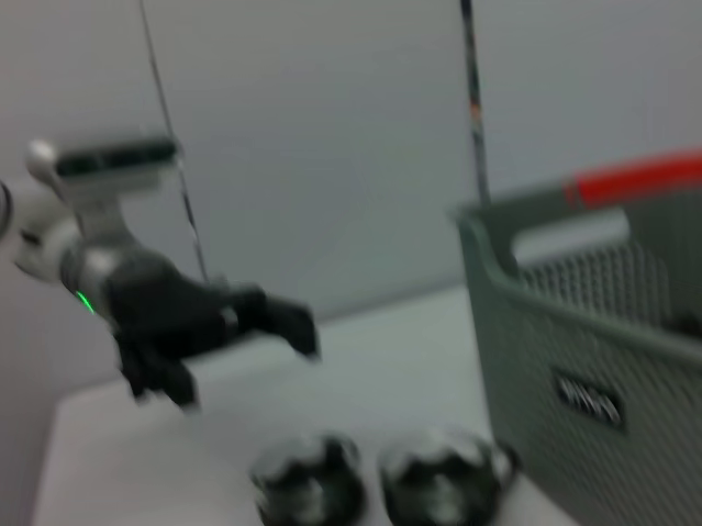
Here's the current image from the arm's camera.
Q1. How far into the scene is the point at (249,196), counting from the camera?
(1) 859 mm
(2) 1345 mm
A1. 1

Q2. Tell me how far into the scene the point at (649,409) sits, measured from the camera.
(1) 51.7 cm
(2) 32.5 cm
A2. 2

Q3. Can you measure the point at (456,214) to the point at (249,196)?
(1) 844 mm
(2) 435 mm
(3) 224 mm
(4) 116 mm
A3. 2

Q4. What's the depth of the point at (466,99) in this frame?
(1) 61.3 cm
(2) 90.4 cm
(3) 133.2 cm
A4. 2

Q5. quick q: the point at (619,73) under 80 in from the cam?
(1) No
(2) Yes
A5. 2

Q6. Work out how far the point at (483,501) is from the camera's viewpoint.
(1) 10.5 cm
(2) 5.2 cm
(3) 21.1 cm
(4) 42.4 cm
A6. 4

